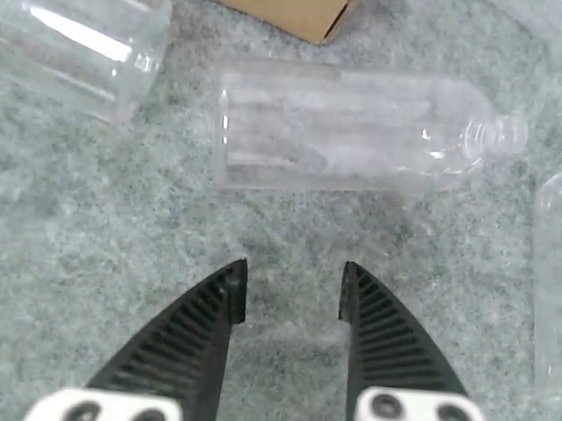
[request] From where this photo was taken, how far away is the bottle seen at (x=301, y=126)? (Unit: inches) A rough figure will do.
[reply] About 6 in from the camera.
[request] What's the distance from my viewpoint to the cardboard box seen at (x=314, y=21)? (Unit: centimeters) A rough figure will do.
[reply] Close to 15 cm.
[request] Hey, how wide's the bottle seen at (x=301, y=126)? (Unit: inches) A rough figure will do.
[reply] 2 in
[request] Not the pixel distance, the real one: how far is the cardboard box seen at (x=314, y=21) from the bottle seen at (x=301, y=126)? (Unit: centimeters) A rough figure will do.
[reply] It comes to 4 cm.
